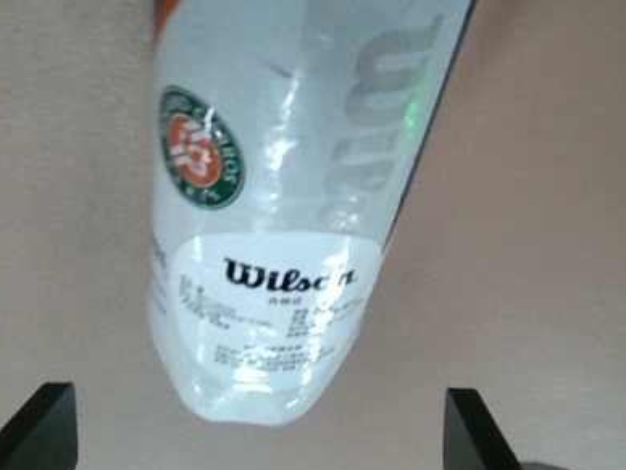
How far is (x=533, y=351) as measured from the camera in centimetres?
33.2

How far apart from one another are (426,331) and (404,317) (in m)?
0.018

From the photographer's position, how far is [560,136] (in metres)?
0.229

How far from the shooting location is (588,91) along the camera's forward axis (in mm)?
215

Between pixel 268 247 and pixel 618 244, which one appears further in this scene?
pixel 618 244

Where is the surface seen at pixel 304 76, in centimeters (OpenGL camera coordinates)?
(-0.2, 3.1, -12.1)

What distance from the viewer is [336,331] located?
0.620 feet

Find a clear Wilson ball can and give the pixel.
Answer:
(278,117)

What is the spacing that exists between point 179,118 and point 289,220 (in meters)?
0.035

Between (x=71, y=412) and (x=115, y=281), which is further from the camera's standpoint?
(x=115, y=281)

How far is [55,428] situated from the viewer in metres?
0.141

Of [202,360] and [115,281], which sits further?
[115,281]

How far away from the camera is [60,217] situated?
23.9 centimetres

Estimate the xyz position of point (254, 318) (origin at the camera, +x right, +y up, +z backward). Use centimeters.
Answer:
(-1.6, -2.3, -17.4)

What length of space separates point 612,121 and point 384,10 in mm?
148

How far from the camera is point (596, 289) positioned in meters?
0.298

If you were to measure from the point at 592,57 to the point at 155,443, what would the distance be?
0.310 meters

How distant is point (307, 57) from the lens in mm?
118
